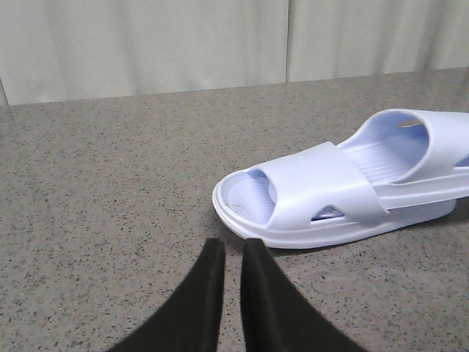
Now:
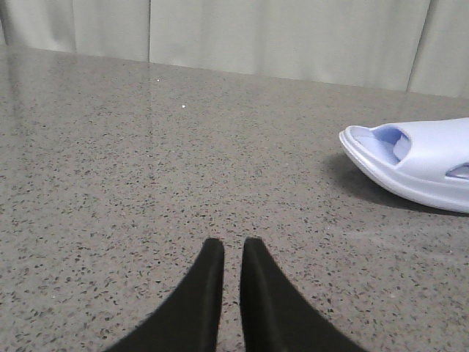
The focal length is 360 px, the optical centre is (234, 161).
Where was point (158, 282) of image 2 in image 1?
out of view
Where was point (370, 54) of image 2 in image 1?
[244, 54]
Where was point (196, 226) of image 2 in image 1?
out of view
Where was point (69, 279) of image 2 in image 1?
out of view
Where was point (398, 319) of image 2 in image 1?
out of view
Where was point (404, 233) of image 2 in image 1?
hidden
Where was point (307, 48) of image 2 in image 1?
[181, 59]
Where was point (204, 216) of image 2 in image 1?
[81, 343]
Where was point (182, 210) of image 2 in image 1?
[56, 343]
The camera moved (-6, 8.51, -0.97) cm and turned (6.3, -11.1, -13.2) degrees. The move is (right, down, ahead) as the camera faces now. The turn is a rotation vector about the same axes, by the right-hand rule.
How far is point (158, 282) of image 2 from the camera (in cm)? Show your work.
Match in image 1: out of view, so can't triangulate
Estimated depth ≈ 19.6 cm
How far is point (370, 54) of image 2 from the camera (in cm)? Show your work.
Match in image 1: (244, 54)
Lens distortion: small
Corrected for the turn = (244, 54) rotated by (-6.3, 11.1, 13.2) degrees = (333, 106)
Shift in y = 106 − 54 = 52 px
Pixels from centre = 106 − 161 = -55 px
Depth = (focal length × move down − pixels from centre × move ahead) ÷ shift = (360 × 8.51 − (-55) × (-0.97)) ÷ 52 = (3063.6 − 53.35) ÷ 52 = 3010.25 ÷ 52 = 57.9 cm
